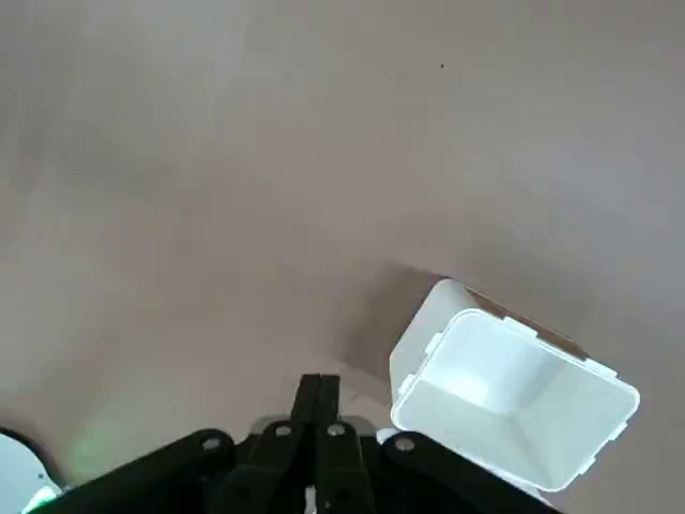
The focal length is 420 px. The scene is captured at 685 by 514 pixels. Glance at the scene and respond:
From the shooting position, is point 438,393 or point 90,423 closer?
point 438,393

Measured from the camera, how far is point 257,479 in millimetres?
84

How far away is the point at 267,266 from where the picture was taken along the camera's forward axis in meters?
0.47

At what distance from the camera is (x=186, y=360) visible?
51.3 cm

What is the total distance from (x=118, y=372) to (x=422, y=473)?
20.90 inches

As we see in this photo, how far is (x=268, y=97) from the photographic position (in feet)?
1.37

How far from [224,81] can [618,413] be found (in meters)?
0.52

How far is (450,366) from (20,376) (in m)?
0.54

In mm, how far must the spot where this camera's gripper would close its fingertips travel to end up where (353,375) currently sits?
374

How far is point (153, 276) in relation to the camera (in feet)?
1.57

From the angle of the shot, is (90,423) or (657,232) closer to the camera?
(657,232)

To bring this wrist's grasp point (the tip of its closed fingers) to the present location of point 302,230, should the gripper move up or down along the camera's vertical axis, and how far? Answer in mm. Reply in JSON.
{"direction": "up", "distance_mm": 86}

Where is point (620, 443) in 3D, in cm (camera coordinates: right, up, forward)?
(37.2, -24.4, 55.5)

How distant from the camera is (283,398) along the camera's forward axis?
530 mm

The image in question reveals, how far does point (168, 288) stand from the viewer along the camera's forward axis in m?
0.48

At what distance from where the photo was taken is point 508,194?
0.45m

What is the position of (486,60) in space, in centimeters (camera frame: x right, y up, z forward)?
(14.0, 20.0, 40.7)

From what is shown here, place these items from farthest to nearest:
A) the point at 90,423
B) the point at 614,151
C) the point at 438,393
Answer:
1. the point at 90,423
2. the point at 438,393
3. the point at 614,151

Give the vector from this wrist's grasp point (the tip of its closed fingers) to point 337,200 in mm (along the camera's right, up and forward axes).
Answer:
(1, 118, 295)

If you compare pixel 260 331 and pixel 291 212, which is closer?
pixel 291 212

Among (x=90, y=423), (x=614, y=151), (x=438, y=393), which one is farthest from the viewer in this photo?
(x=90, y=423)

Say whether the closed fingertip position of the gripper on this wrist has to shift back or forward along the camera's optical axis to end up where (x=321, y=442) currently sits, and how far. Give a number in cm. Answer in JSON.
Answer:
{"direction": "back", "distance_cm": 5.1}

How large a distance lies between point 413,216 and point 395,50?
0.550 ft

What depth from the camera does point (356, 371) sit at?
51.7 centimetres

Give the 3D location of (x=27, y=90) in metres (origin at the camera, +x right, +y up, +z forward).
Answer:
(-0.320, 0.174, 0.416)

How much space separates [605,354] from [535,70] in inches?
13.73

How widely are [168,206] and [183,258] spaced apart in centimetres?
6.1
